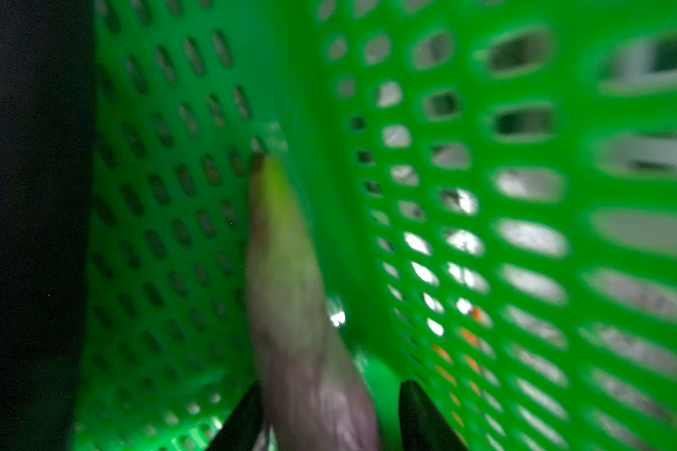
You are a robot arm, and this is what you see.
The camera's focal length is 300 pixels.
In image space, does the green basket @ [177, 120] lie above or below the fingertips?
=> above
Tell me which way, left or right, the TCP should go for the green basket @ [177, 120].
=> left
